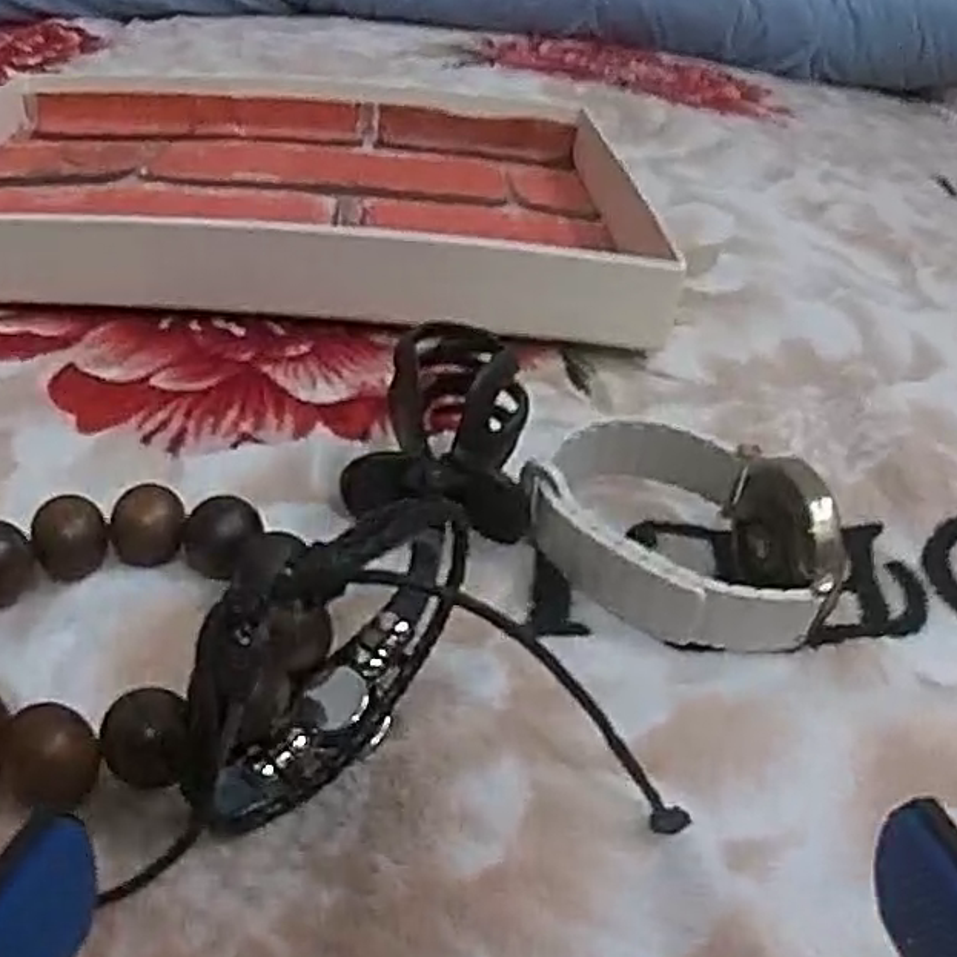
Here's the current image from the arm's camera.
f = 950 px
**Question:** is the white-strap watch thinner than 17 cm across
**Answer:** Yes.

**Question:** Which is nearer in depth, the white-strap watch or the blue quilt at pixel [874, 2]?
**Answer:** The white-strap watch.

